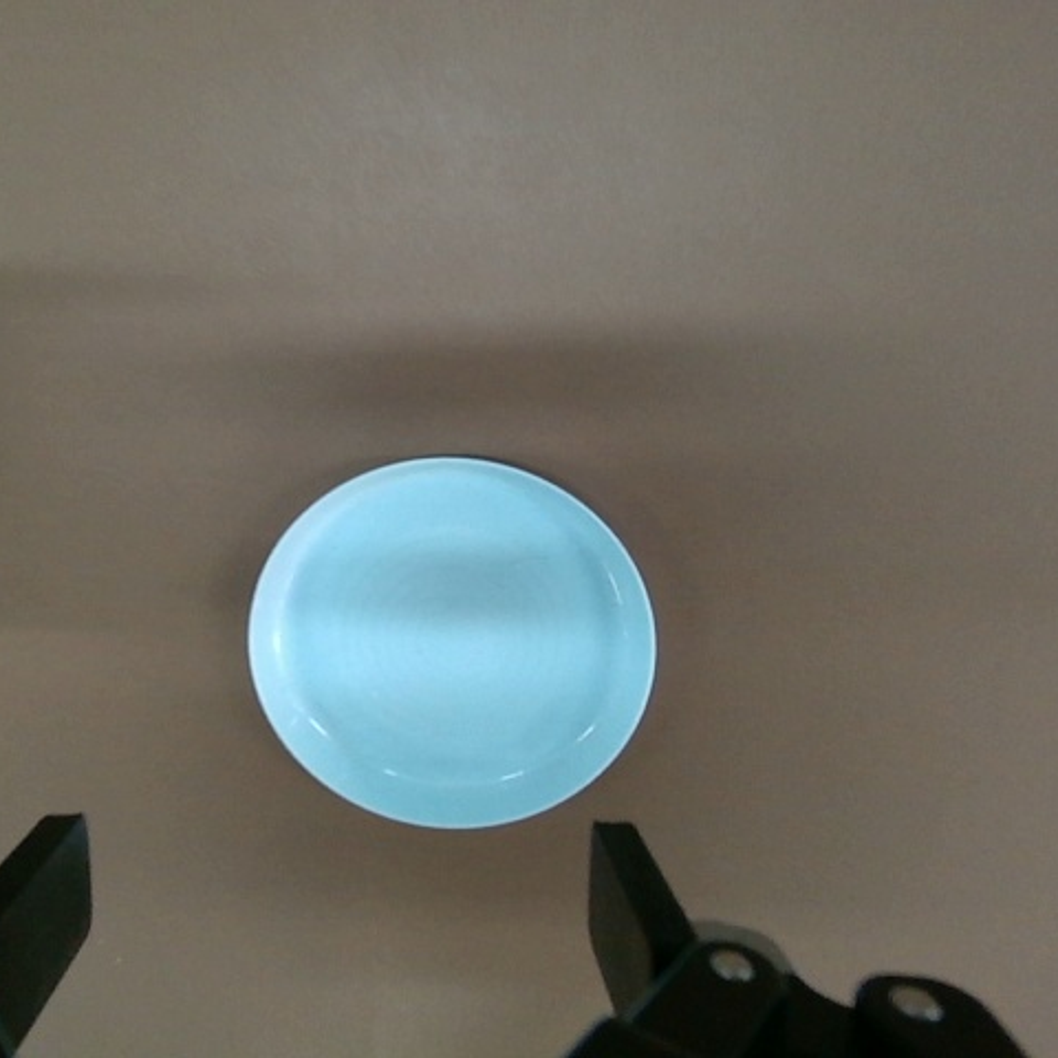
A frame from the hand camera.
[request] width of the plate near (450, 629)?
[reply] 18.7 cm
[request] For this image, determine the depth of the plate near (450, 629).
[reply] 40.3 cm
